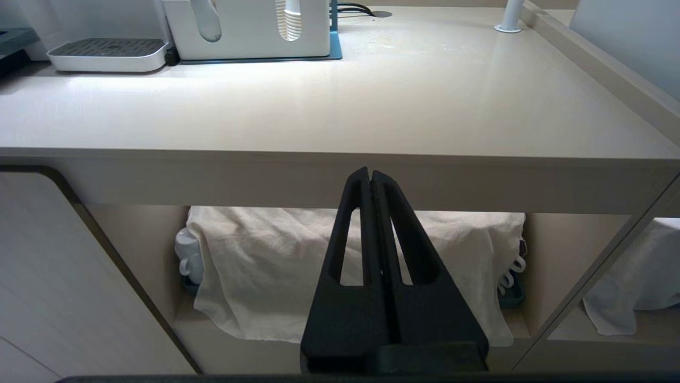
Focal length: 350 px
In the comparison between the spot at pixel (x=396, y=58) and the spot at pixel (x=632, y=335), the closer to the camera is the spot at pixel (x=396, y=58).
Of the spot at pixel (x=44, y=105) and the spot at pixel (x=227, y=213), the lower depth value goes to the spot at pixel (x=44, y=105).
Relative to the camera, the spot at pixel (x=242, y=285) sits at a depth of 78 centimetres.
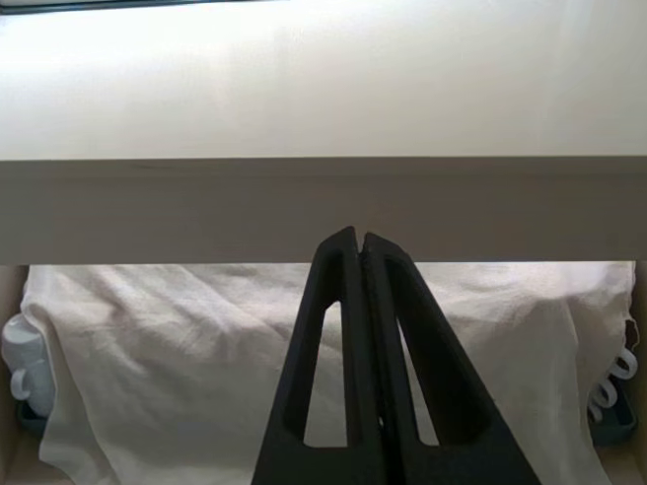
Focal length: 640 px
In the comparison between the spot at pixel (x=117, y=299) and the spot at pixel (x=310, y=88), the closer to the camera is the spot at pixel (x=310, y=88).
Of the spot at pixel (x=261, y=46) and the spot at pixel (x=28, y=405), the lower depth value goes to the spot at pixel (x=261, y=46).
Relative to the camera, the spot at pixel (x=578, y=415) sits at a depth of 76 centimetres.
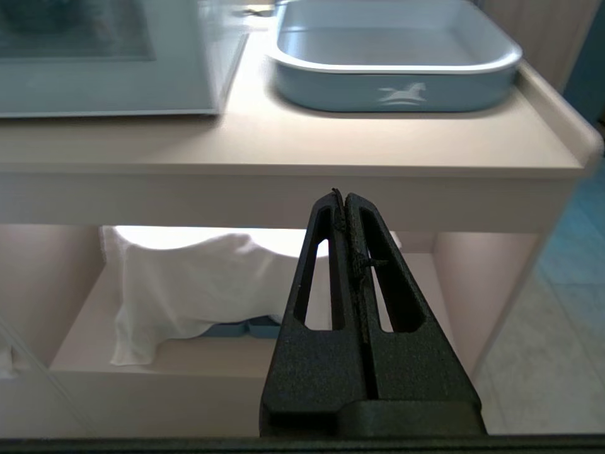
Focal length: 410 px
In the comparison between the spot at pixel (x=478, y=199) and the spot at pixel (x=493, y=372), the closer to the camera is the spot at pixel (x=478, y=199).
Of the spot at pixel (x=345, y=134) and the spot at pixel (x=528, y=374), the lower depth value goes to the spot at pixel (x=345, y=134).
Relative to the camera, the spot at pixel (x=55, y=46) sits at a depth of 46 centimetres.
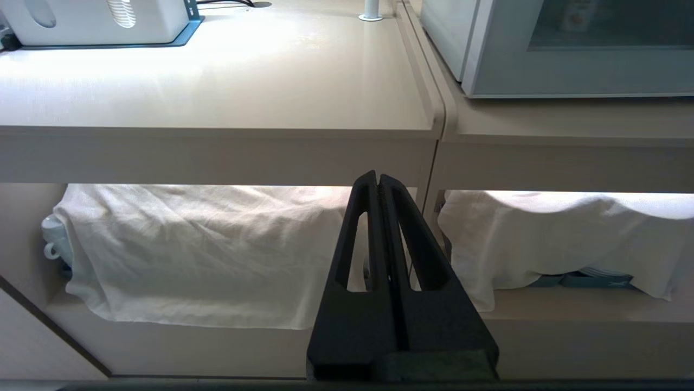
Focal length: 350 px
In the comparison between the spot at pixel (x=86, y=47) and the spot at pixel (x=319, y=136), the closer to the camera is the spot at pixel (x=319, y=136).
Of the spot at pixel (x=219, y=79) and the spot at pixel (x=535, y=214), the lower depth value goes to the spot at pixel (x=219, y=79).
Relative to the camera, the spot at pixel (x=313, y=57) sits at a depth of 64 centimetres.
